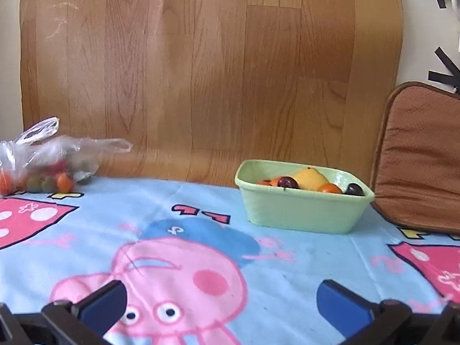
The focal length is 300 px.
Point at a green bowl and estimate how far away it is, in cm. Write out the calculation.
Location: (302, 210)
Endpoints: (239, 190), (369, 204)
Size in the image = sqrt((369 - 239)**2 + (204 - 190)**2) = 131 px
Actual size ~ 15.2 cm
Depth = focal length * actual size / size in the image = 300 * 15.2 / 131 = 34.8 cm
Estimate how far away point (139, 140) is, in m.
0.543
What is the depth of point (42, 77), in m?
0.508
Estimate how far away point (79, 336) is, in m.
0.072
